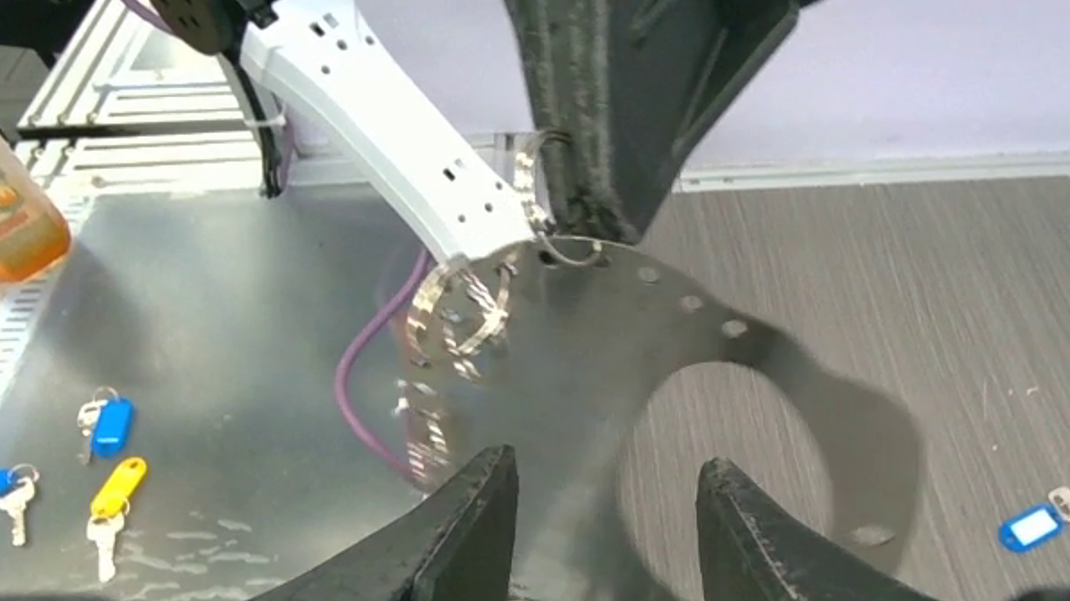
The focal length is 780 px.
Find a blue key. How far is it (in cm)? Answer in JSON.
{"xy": [112, 427], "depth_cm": 56.9}
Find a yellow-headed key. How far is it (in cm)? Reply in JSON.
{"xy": [112, 499], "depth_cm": 53.4}
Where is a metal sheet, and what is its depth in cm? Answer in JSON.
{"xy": [218, 287], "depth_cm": 66.2}
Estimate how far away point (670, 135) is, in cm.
14.8
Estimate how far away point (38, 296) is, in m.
0.65
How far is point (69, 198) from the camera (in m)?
0.72
